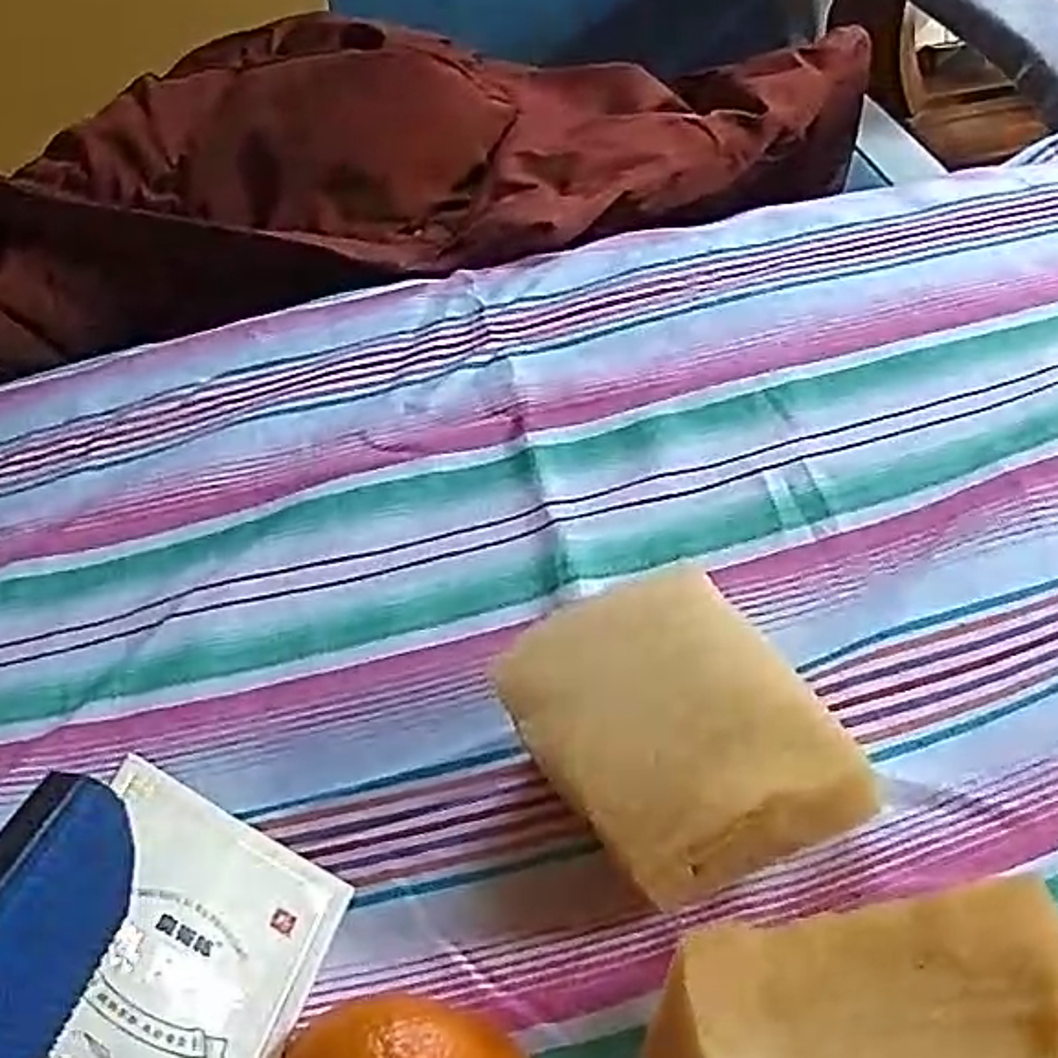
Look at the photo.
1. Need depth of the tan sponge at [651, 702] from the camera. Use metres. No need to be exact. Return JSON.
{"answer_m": 0.23}
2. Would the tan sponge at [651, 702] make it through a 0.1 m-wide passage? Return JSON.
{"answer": true}
